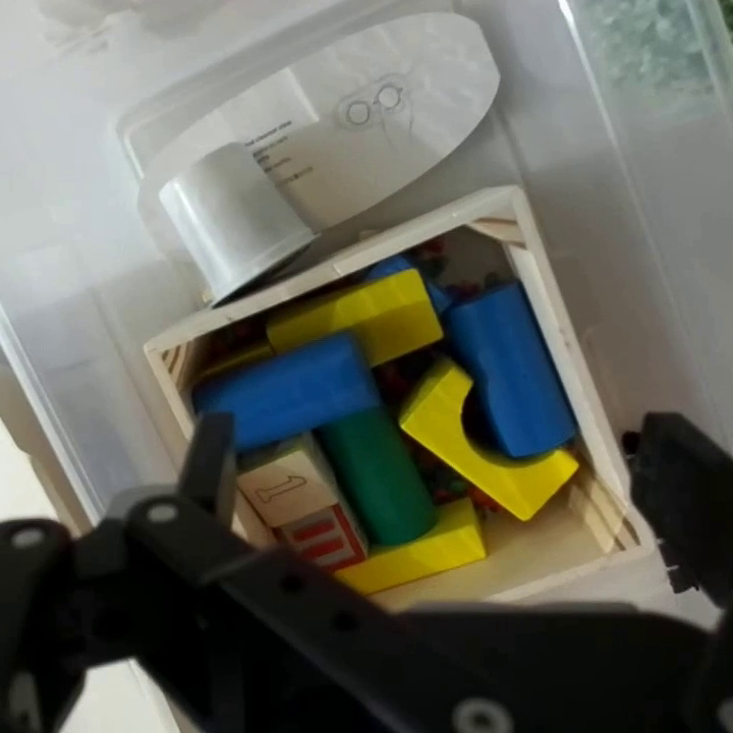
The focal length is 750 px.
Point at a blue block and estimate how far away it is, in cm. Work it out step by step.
Location: (306, 388)
Edges: (271, 358), (298, 434)
Span in the image = √((298 − 271)² + (434 − 358)²) = 81 px
True span ≈ 2.8 cm
Distance = focal length × true span / span in the image = 750 × 2.8 / 81 = 25.9 cm
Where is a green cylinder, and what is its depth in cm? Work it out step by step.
Location: (379, 476)
Edges: (344, 494), (412, 461)
Span in the image = √((412 − 344)² + (494 − 461)²) = 76 px
True span ≈ 3.0 cm
Distance = focal length × true span / span in the image = 750 × 3.0 / 76 = 29.6 cm
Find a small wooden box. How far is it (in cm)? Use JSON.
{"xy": [586, 536], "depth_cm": 26.8}
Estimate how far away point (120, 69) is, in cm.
29.9
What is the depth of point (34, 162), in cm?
30.8
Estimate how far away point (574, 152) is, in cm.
29.1
